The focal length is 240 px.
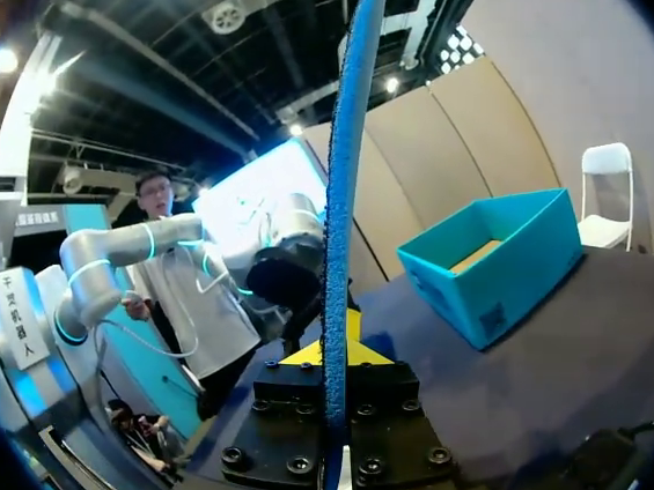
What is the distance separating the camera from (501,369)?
23.6cm

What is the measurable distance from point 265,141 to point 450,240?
593.4 centimetres

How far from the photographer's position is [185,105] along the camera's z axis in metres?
3.499

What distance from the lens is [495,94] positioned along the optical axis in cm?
163.5

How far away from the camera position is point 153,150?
3826 mm

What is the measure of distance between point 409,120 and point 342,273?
244.6 centimetres

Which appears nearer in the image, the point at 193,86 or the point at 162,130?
the point at 193,86

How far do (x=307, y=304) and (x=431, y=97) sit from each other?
2.490 m

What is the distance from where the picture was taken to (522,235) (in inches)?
10.82

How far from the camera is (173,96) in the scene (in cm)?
312.4

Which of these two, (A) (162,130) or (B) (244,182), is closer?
(B) (244,182)

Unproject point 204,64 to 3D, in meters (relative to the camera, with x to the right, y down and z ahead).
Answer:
(-2.140, -3.104, 2.923)

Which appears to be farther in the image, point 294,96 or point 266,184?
point 294,96

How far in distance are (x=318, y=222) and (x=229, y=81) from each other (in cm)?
478.8

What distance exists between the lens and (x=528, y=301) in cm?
28.2

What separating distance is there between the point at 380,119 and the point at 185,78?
352.1cm

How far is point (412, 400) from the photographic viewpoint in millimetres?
65

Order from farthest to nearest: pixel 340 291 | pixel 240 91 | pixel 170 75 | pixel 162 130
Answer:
pixel 240 91 → pixel 162 130 → pixel 170 75 → pixel 340 291

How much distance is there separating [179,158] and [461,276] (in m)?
5.867

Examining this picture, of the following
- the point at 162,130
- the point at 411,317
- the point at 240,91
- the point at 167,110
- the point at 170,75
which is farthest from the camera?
the point at 240,91

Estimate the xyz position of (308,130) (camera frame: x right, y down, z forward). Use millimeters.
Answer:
(-162, -967, 1888)

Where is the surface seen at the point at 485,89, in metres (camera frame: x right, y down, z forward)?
(1.551, -1.569, 1.672)

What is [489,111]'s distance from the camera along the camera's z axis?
5.686 feet
